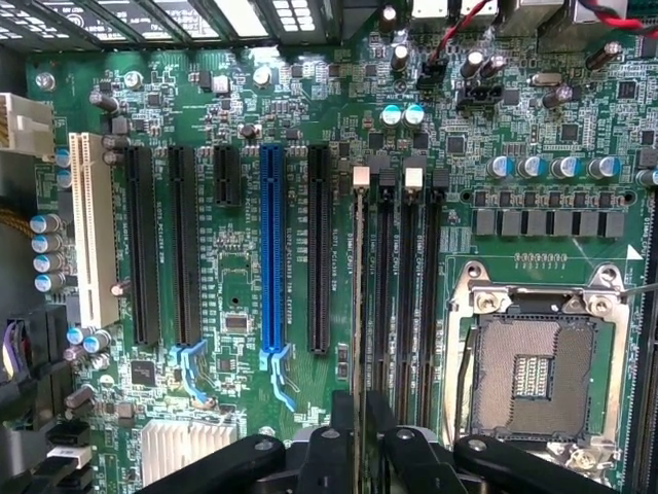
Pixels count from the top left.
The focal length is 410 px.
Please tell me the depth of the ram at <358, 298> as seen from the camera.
7.0 inches

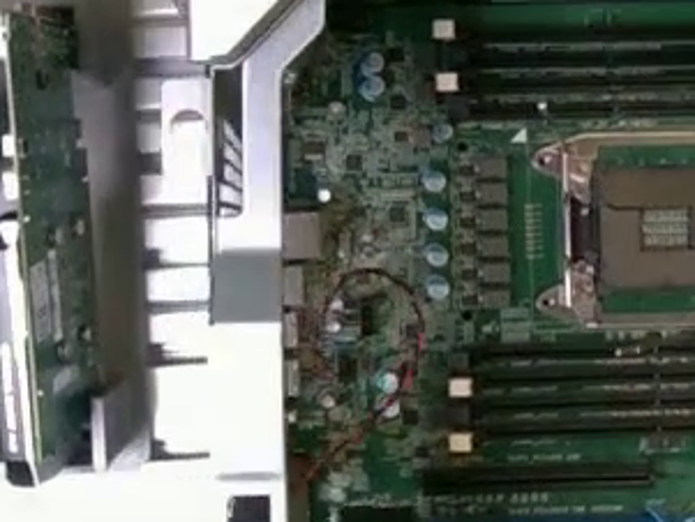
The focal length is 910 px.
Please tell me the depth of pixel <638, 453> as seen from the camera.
14.5 inches

